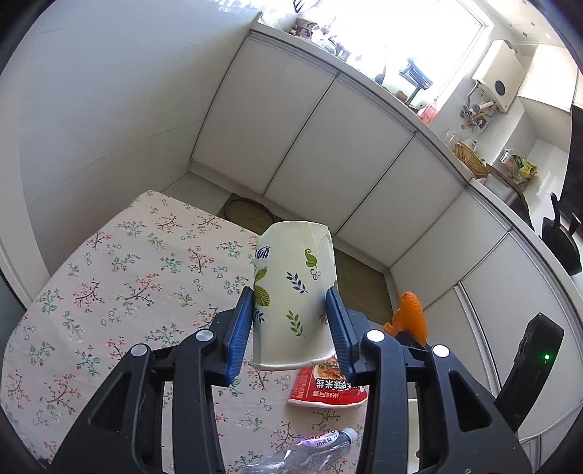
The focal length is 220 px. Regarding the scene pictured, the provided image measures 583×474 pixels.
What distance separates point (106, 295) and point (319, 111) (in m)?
0.87

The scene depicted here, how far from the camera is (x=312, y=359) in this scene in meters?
0.10

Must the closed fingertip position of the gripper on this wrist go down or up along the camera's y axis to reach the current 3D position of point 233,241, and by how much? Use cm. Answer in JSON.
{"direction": "up", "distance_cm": 2.9}

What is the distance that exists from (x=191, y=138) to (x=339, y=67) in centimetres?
65.8

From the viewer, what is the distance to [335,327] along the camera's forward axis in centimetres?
9.1

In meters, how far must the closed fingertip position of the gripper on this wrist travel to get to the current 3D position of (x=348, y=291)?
0.91

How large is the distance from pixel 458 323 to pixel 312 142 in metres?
0.91

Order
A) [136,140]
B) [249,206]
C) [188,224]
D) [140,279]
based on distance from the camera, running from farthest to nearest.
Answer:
[249,206] → [136,140] → [188,224] → [140,279]

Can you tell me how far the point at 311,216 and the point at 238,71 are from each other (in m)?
0.73

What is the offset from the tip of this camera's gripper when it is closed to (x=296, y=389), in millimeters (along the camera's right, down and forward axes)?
(9, 189, 148)

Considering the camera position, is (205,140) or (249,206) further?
(249,206)

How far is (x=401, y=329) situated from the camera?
0.19 metres

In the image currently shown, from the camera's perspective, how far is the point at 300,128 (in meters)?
0.82

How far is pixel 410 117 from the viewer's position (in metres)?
0.71

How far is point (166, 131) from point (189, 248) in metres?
0.48

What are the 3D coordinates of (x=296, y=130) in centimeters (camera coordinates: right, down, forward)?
(2.2, -43.0, 82.4)

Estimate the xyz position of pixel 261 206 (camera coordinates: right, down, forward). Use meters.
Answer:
(-0.141, -0.152, 1.073)

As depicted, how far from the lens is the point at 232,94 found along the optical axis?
0.75m

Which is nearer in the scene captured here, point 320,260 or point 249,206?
point 320,260

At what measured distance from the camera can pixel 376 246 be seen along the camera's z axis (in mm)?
1113

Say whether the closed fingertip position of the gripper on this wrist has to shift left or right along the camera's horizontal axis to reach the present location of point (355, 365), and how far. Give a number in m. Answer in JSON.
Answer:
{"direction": "right", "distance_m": 0.022}

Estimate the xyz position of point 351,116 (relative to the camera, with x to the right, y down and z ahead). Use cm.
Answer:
(23.4, -47.5, 76.6)

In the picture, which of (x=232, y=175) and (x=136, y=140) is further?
(x=232, y=175)

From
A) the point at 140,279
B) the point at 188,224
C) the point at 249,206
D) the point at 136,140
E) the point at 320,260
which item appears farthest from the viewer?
the point at 249,206

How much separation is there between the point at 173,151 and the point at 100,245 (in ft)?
1.91

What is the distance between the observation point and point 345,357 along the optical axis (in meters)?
0.07

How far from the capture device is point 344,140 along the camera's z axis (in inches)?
32.56
